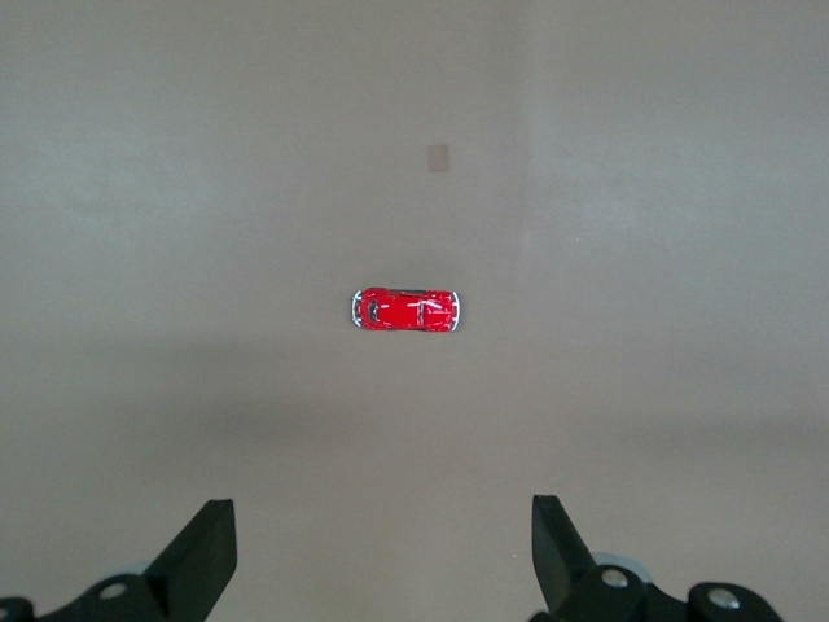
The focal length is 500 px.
what in-plane offset gets the end effector aligned with the toy car in the wrist cam view
(in metres) Answer: Left by 0.032 metres / up by 0.039 metres
How far forward until the jaws are level with the toy car (metres)? Answer: 0.374 metres
